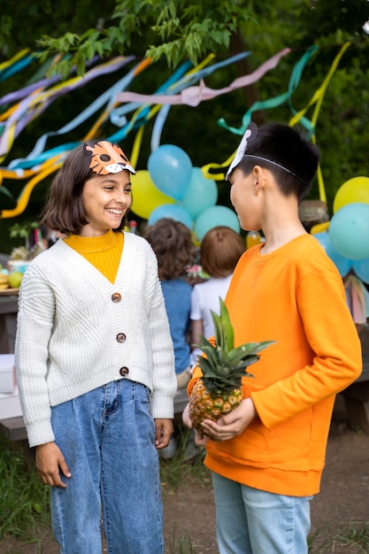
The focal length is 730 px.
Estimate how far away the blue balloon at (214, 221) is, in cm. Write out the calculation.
Endpoints: (194, 230), (238, 220)
Actual size ≈ 35.4 cm
Apparent size = sqrt((238 - 194)^2 + (230 - 220)^2) = 45 px
Depth = focal length * actual size / apparent size = 730 * 35.4 / 45 = 574.3 cm
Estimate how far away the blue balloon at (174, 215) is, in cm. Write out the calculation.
Endpoints: (148, 218), (192, 222)
Actual size ≈ 34.0 cm
Apparent size = sqrt((192 - 148)^2 + (222 - 218)^2) = 44 px
Depth = focal length * actual size / apparent size = 730 * 34.0 / 44 = 564.1 cm
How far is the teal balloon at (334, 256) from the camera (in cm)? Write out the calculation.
Endpoints: (321, 232), (348, 272)
Actual size ≈ 31.7 cm
Apparent size = sqrt((348 - 321)^2 + (272 - 232)^2) = 48 px
Depth = focal length * actual size / apparent size = 730 * 31.7 / 48 = 482.1 cm
